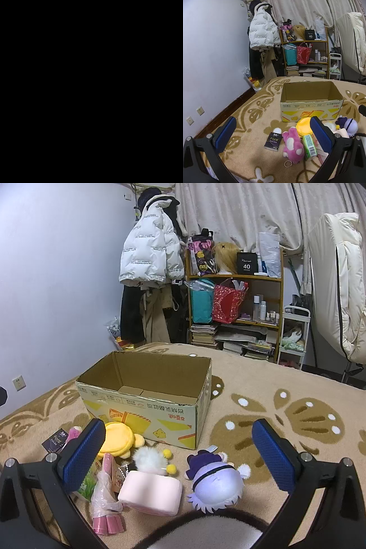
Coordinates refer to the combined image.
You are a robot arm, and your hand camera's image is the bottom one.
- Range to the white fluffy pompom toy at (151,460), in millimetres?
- approximately 223 millimetres
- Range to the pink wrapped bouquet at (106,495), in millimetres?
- approximately 165 millimetres
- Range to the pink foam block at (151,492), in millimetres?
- approximately 173 millimetres
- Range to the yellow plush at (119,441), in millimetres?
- approximately 255 millimetres
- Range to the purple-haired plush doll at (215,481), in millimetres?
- approximately 185 millimetres
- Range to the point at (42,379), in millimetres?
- approximately 973 millimetres
